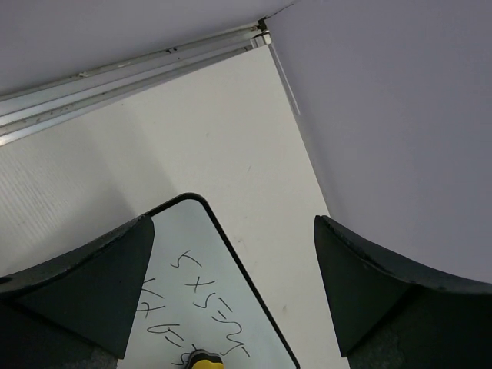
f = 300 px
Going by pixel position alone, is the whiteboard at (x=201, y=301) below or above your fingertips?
Below.
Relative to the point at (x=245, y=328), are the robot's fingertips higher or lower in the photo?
Higher.
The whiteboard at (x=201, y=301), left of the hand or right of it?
Left.
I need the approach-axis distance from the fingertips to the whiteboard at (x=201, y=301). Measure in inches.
1.3 inches.
